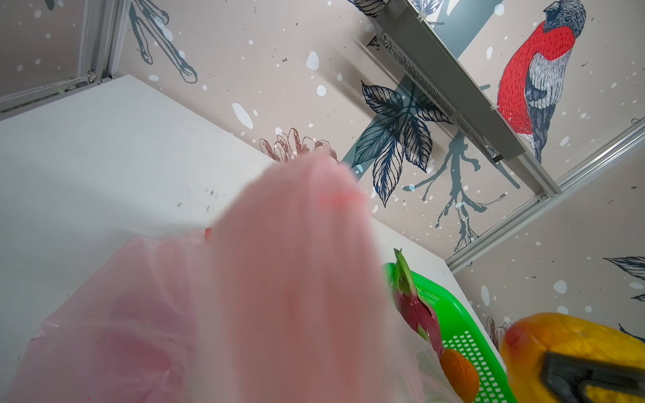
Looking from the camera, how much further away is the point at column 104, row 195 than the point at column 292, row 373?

12.0 centimeters

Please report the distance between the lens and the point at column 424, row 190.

74.5 centimeters

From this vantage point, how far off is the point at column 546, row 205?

75.6 centimeters

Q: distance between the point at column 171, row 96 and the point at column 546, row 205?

114.4 centimeters

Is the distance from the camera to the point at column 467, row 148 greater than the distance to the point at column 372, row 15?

Yep

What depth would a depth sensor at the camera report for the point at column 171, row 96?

51.1 centimeters

